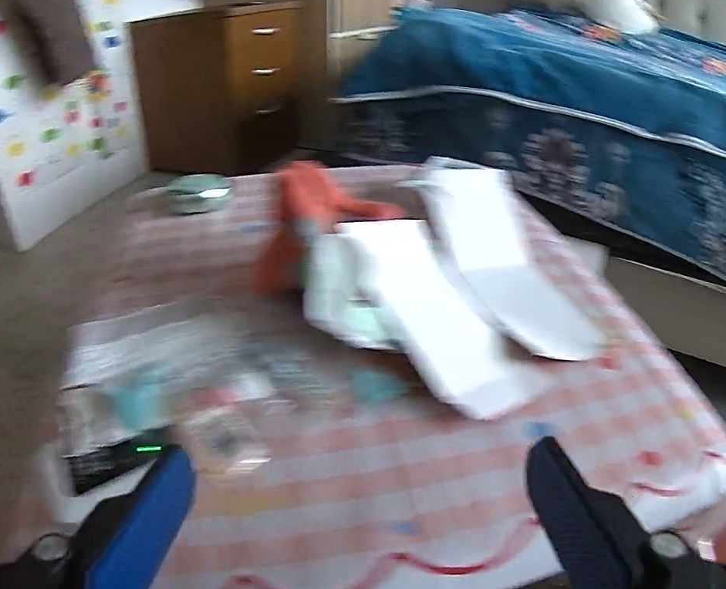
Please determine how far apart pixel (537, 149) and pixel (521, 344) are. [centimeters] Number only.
43.7

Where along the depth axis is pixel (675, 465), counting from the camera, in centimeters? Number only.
22.9

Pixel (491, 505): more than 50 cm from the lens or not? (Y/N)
N

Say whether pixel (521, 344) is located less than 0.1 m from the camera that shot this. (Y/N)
N

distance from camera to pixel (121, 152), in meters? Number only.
1.493

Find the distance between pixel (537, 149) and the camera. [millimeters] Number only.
642

